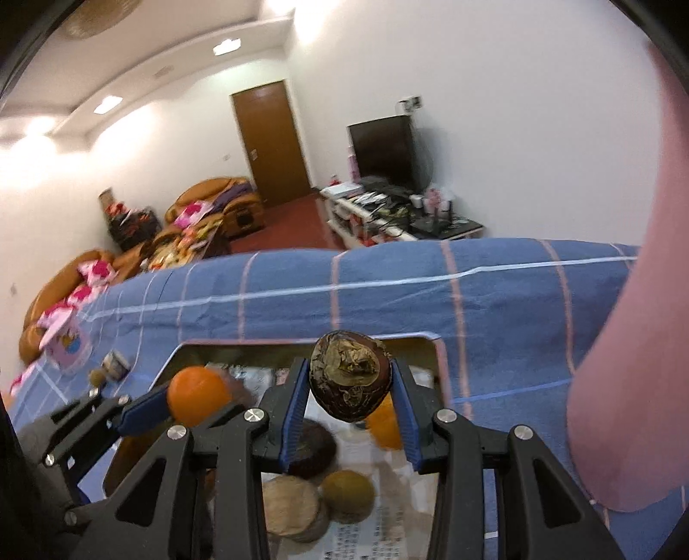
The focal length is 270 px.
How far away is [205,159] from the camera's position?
326.1 cm

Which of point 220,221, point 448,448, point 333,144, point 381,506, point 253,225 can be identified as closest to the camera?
point 448,448

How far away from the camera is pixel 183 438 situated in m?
0.061

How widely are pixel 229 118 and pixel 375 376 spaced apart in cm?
448.4

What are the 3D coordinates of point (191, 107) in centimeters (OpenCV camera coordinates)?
(-239.1, -290.8, 275.4)

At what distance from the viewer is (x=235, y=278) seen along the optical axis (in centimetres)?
23.7

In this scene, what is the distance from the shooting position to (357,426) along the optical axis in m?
0.154

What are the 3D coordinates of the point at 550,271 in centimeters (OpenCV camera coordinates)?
(15.2, -1.9, 15.5)

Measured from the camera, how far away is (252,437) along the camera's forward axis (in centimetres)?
7.0

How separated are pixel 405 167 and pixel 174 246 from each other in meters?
1.817

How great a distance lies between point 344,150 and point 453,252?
262.1 cm

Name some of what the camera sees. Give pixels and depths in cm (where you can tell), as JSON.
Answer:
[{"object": "round green-brown fruit", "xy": [349, 496], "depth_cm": 10.0}, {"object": "dark brown fruit", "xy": [351, 375], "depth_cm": 10.5}, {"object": "pink sleeve", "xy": [625, 345]}]

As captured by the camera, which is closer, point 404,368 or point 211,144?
point 404,368

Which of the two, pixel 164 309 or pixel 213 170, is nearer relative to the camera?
pixel 164 309

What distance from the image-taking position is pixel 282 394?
93 mm

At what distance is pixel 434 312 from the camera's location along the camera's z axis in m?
0.177

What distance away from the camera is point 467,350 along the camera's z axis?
0.167 m

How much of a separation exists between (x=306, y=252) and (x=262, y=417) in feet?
0.578
